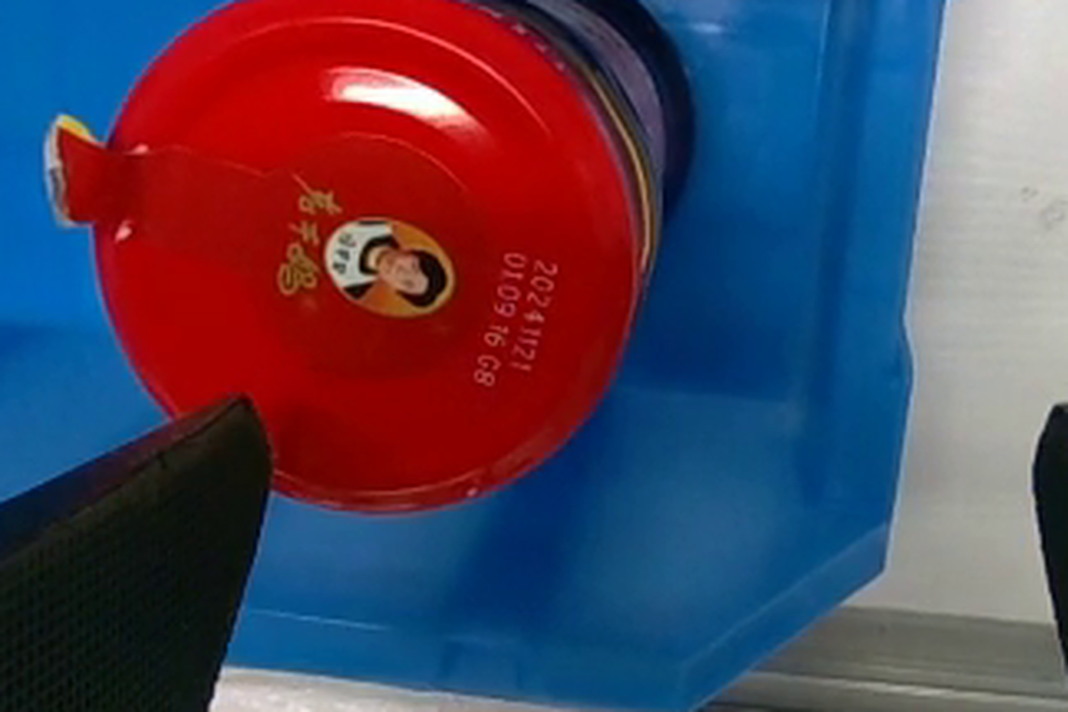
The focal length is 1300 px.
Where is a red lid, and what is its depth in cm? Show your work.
Position in the image: (354, 199)
Endpoints: (132, 361), (612, 121)
Size in pixels = √((612 - 132)² + (361 - 121)²) = 537 px
Real size ≈ 6.5 cm
Depth = focal length · real size / size in pixels = 1300 · 6.5 / 537 = 15.7 cm
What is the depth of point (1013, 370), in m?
0.29
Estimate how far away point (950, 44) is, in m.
0.28
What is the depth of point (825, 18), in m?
0.27
